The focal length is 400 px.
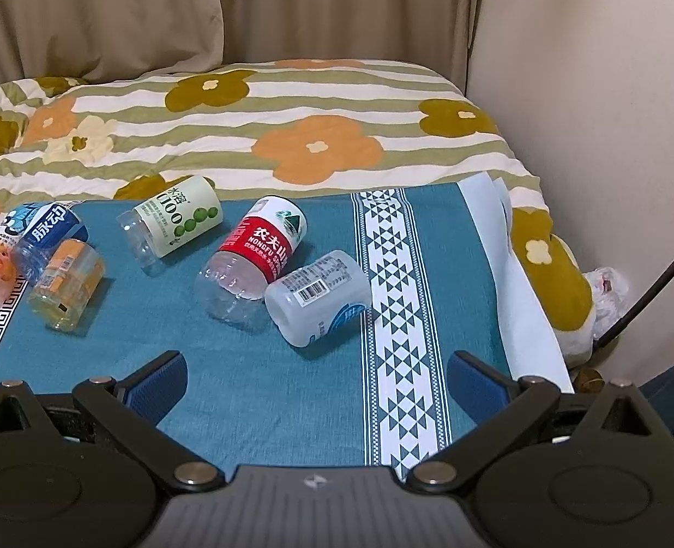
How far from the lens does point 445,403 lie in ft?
1.032

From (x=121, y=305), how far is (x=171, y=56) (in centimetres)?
123.2

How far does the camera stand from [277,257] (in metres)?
0.359

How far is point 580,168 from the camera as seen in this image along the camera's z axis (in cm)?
80.9

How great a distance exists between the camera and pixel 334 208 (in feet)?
1.540

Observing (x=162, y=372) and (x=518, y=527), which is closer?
(x=518, y=527)

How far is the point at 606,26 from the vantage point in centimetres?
59.5

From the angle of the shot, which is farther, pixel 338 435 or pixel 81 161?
pixel 81 161

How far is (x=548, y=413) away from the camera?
0.254 feet

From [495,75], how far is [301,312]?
1181 mm

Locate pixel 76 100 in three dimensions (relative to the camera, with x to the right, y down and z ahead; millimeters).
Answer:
(-847, -566, 1044)

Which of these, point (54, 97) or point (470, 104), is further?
point (54, 97)

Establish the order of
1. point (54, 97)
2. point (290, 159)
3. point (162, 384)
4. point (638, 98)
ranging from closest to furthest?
point (162, 384) → point (638, 98) → point (290, 159) → point (54, 97)

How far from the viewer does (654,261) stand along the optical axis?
1.975 ft

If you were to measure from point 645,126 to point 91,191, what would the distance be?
1.174 m

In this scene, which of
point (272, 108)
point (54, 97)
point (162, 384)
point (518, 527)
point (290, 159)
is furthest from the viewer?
point (54, 97)

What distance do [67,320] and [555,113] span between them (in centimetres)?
107.4

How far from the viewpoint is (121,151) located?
904 mm

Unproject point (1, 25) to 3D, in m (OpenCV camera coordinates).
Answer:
(-1.290, -0.959, 0.939)

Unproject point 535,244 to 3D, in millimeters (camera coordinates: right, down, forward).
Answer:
(307, -43, 574)

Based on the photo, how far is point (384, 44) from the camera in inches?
52.48

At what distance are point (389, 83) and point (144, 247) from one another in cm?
96.8

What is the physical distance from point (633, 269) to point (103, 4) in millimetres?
1743
